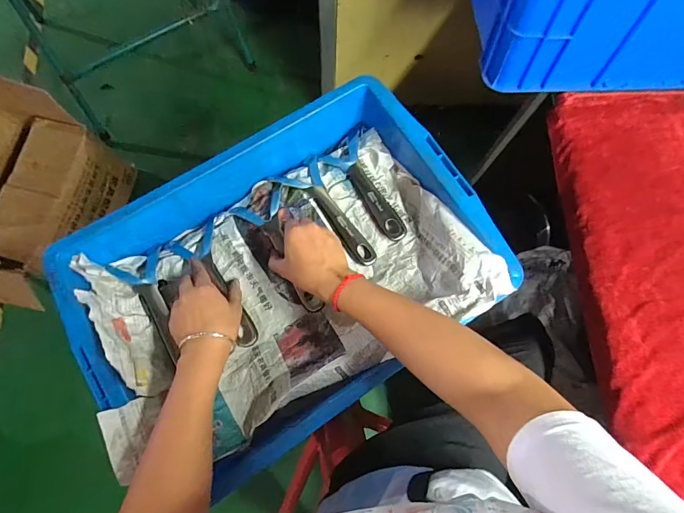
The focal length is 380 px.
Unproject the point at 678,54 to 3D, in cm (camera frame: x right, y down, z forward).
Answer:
(50.9, -30.5, 58.1)

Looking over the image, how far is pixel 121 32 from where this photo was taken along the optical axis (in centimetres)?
153.0

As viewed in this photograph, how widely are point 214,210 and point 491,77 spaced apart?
48.7 centimetres

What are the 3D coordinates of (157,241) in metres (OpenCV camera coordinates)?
(-0.269, -0.022, 0.561)

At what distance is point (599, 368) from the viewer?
549 mm

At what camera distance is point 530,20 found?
1.739ft

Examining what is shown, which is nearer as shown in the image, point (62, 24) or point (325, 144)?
point (325, 144)

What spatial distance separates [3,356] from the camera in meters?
1.087

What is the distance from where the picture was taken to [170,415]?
1.263 feet

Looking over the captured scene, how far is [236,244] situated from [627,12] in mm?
614

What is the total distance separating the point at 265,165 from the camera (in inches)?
21.81

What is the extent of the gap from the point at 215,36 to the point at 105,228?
3.743 feet

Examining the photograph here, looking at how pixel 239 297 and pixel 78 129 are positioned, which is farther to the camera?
pixel 78 129

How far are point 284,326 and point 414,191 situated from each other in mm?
267

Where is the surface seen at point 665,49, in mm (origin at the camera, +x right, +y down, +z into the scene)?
(478, -307, 569)

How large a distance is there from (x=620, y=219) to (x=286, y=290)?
0.489 metres

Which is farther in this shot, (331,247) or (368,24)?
(368,24)

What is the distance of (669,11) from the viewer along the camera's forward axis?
20.02 inches

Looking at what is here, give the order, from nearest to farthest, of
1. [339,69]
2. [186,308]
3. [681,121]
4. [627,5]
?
[186,308] → [627,5] → [681,121] → [339,69]

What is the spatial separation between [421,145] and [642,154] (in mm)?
359

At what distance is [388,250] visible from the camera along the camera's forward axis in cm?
54.6

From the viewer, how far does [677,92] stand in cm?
61.2

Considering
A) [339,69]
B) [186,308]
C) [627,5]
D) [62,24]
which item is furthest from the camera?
[62,24]
